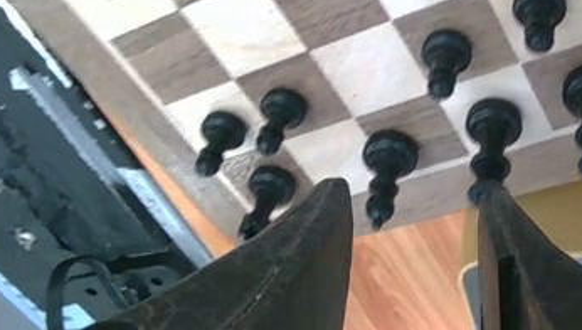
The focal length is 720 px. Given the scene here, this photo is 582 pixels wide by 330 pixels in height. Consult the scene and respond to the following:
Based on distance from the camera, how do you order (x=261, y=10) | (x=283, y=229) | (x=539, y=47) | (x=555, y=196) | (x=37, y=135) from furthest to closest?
(x=37, y=135) → (x=555, y=196) → (x=261, y=10) → (x=539, y=47) → (x=283, y=229)

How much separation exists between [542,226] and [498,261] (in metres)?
0.16

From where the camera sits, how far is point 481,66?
0.730 ft

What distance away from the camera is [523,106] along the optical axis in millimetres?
228

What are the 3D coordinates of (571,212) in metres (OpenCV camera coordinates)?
(0.099, 0.017, 0.243)

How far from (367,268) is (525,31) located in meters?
0.17

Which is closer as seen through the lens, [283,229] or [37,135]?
[283,229]

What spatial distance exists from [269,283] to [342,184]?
0.192 feet

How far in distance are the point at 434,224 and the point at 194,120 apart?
0.11 m

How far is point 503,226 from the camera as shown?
0.11 metres

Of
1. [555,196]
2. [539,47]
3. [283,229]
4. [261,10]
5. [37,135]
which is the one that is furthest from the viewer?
[37,135]

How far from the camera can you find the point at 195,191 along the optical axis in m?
0.30

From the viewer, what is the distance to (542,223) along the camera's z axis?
24.6 centimetres

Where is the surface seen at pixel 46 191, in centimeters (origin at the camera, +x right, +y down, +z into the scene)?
(-10.9, 1.1, 36.3)

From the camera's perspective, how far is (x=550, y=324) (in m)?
0.07

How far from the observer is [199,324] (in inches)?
3.24

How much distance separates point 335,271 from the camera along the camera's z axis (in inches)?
4.97

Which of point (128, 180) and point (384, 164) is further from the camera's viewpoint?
point (128, 180)

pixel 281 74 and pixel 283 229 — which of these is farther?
pixel 281 74

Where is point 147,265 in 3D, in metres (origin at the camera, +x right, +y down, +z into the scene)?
(-0.067, 0.048, 0.381)

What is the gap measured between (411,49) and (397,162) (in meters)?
0.04

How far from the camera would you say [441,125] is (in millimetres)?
243
